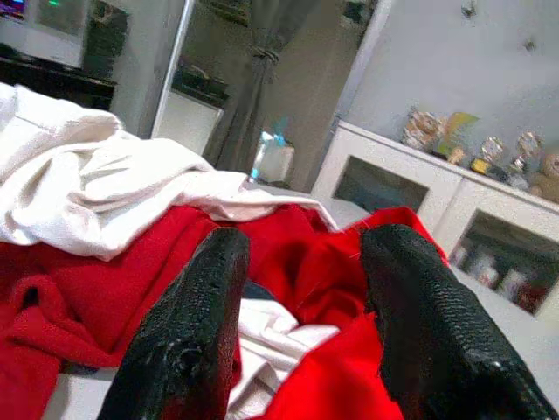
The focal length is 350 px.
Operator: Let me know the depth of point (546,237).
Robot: 0.90m
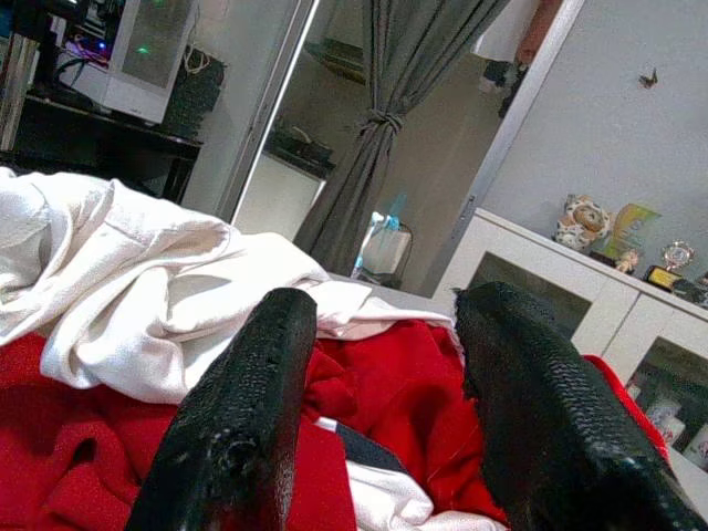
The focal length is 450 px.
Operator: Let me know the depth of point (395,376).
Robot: 0.29m
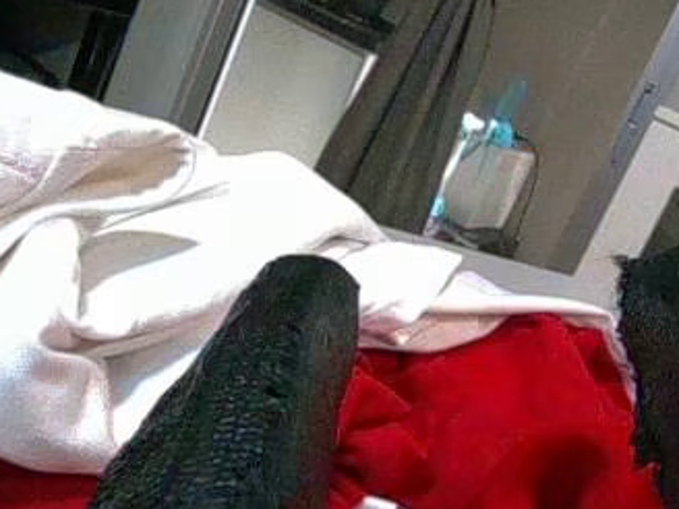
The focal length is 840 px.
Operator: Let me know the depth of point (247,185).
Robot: 0.28m
